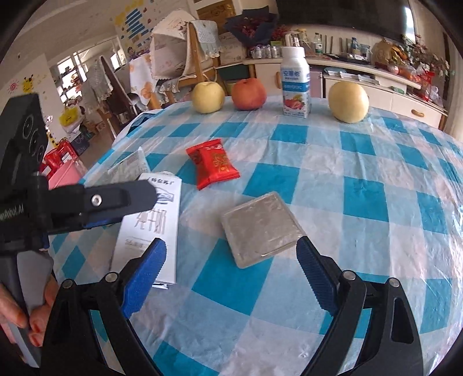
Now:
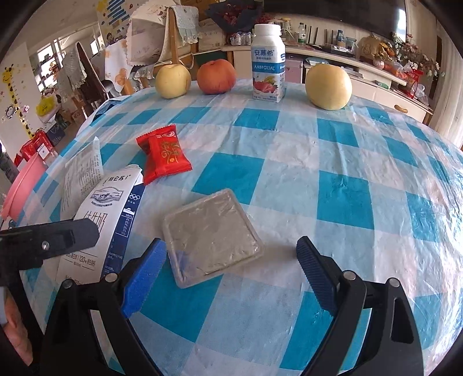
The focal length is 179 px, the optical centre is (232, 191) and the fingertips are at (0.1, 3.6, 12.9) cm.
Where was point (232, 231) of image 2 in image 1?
[280, 223]
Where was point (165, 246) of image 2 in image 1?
[226, 237]
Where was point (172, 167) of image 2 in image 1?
[224, 174]
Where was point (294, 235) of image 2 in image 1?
[326, 227]
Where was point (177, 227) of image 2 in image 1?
[235, 221]
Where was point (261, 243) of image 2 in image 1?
[303, 232]
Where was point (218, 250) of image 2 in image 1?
[271, 237]
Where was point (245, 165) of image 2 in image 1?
[285, 173]
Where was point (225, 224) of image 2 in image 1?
[274, 218]
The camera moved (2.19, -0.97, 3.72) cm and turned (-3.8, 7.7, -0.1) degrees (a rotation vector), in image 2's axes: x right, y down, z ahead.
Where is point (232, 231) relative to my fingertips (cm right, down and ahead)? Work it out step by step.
In image 1: (280, 223)
Lens distortion: too large to triangulate
Estimated depth ≈ 12.2 cm
Right of the camera = (x - centre x) · depth / focal length = (232 - 232) · 12.2 / 179 = 0.0 cm
Down from the camera = (y - centre y) · depth / focal length = (231 - 191) · 12.2 / 179 = 2.7 cm
From the fingertips = (right, down, depth) - fingertips = (0.0, 2.7, 12.2) - (0.1, 3.6, 12.9) = (-0.1, -0.9, -0.7) cm
Between the fingers? maybe
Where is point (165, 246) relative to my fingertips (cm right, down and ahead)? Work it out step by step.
In image 1: (226, 237)
Lens distortion: too large to triangulate
Estimated depth ≈ 11.2 cm
Right of the camera ≈ -4.6 cm
Down from the camera ≈ 3.8 cm
From the fingertips = (right, down, depth) - fingertips = (-4.6, 3.8, 11.2) - (0.1, 3.6, 12.9) = (-4.7, 0.2, -1.7) cm
Between the fingers? maybe
